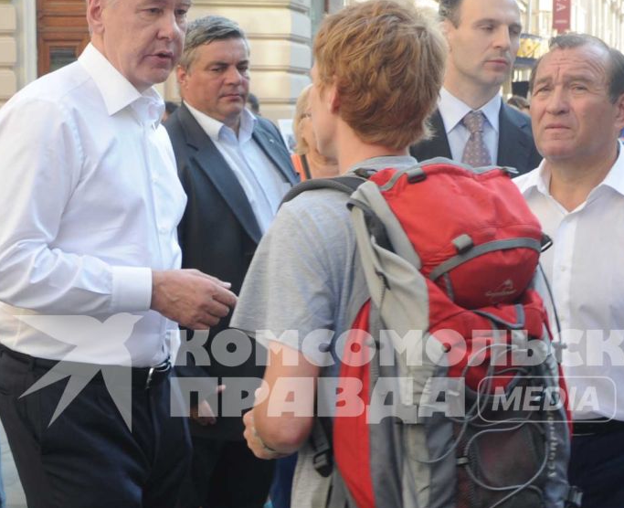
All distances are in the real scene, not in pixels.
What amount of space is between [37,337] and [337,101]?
1.12 m

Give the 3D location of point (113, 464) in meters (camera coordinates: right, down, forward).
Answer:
(-0.46, 0.49, 3.21)

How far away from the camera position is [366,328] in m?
2.35

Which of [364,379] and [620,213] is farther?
[620,213]

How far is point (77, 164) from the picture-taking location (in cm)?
325

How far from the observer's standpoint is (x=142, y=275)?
10.5 feet

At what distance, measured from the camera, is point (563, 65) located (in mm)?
3354

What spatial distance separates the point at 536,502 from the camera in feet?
7.79

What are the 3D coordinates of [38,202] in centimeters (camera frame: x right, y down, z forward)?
(-62, -11, 318)

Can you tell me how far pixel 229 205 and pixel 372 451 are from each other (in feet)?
9.22

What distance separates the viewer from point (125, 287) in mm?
3174

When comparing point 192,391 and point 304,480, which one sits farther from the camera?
point 192,391

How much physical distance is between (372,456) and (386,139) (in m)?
0.59

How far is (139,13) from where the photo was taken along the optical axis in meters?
3.38

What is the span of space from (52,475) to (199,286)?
551mm

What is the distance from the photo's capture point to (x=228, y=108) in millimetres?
5105

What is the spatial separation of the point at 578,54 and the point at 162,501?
1.51 meters

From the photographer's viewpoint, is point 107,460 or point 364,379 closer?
point 364,379

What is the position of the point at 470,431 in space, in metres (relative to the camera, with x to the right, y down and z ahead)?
(0.27, 0.30, 2.31)

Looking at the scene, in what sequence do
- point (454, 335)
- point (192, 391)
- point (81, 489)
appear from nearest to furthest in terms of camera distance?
point (454, 335)
point (81, 489)
point (192, 391)

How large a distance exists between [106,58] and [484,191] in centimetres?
131

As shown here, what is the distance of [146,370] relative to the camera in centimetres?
336

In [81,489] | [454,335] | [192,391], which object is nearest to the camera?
[454,335]
